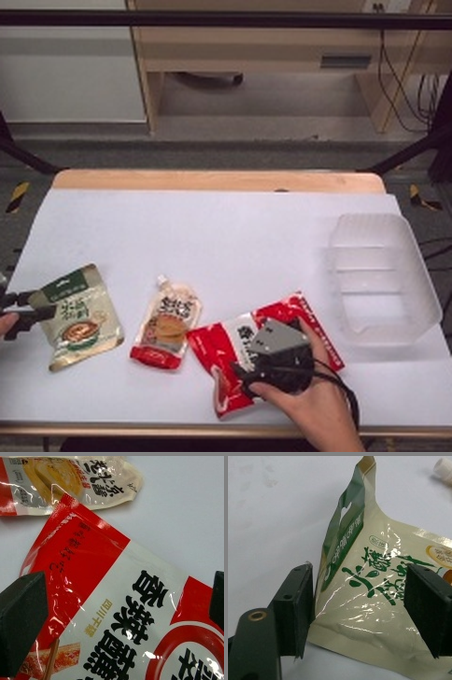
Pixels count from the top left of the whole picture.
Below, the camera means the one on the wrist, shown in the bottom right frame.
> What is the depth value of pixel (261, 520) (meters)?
0.162m
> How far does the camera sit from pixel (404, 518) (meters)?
0.192m
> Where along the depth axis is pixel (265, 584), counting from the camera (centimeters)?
13.4cm
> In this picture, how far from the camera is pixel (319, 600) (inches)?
5.1in
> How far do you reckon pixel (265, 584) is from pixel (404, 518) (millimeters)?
137mm
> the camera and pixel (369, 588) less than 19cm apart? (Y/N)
Y
